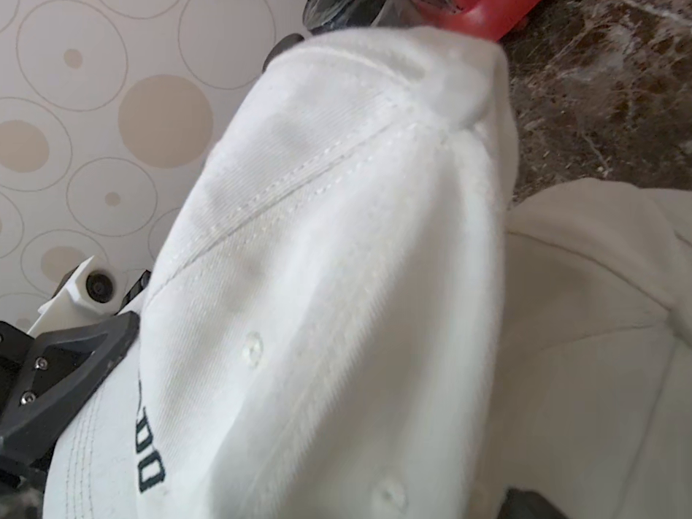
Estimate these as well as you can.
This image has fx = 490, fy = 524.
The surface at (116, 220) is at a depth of 0.569 m.
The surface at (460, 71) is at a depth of 0.103 m.
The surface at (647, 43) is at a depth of 0.303 m.
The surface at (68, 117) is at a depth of 0.478 m.
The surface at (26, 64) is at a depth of 0.433 m.
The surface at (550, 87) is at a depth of 0.333 m.
